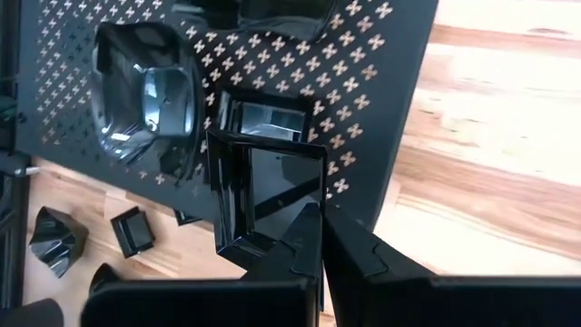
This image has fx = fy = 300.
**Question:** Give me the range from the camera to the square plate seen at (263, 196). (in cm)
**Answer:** 13.6 cm.

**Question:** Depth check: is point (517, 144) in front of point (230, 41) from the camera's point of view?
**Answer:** No.

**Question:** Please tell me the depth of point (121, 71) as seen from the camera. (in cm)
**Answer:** 19.1 cm.

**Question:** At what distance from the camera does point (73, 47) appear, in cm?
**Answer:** 23.0 cm.

